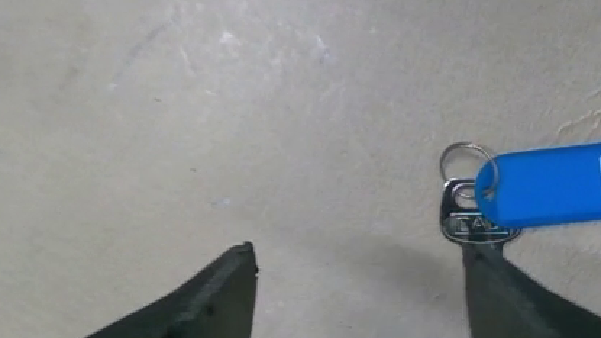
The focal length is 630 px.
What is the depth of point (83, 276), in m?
0.219
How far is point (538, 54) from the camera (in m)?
0.186
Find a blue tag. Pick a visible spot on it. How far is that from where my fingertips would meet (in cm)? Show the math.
Where the fingertips would meet: at (361, 248), depth ≈ 14.8 cm
Blue tag: at (564, 184), depth ≈ 18.4 cm
Forward = object depth - fingertip depth = 18.4 - 14.8 = 3.6 cm
Right of the fingertips ≈ 5.9 cm
Down from the fingertips ≈ -1.2 cm
Distance = √(forward² + right² + down²) = √(3.6² + 5.9² + (-1.2)²) = 7.0 cm
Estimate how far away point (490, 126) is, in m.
0.190
